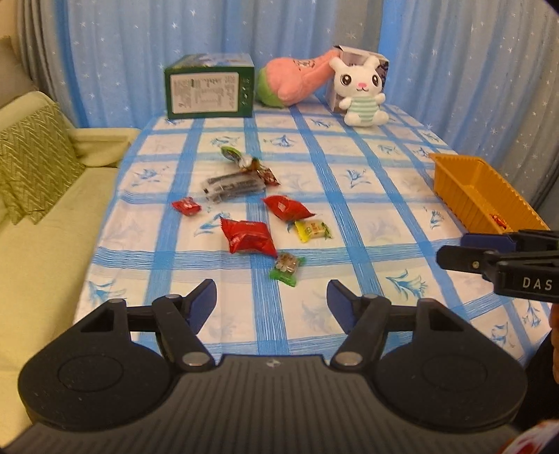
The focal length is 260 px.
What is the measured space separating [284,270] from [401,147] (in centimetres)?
45.7

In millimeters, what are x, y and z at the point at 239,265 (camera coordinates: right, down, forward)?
(-37, 50, 288)

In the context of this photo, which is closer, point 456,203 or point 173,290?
point 173,290

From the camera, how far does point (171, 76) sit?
477mm

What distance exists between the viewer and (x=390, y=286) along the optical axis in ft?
0.922

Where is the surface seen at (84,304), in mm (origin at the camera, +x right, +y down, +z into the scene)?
(-203, 90, 218)

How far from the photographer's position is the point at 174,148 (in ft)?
1.472

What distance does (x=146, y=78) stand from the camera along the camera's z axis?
2.818 feet

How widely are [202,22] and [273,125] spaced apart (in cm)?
53.4

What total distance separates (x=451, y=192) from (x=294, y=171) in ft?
0.929

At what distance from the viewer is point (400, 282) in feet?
0.936

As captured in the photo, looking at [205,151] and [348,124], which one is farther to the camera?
[348,124]

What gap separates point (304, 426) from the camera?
3.9 cm

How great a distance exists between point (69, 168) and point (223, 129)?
827mm

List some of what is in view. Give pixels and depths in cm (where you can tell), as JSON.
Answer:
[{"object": "green candy", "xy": [287, 268], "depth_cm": 27.4}, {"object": "small red candy", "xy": [187, 206], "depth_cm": 32.5}, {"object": "yellow-green sofa", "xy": [38, 210]}, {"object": "pink plush", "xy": [297, 82], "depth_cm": 57.3}, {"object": "yellow candy", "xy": [312, 229], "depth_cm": 32.2}, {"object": "white bunny plush", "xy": [362, 93], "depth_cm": 54.0}]

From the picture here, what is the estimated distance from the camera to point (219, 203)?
14.12 inches

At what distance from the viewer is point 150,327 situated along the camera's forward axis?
0.084m
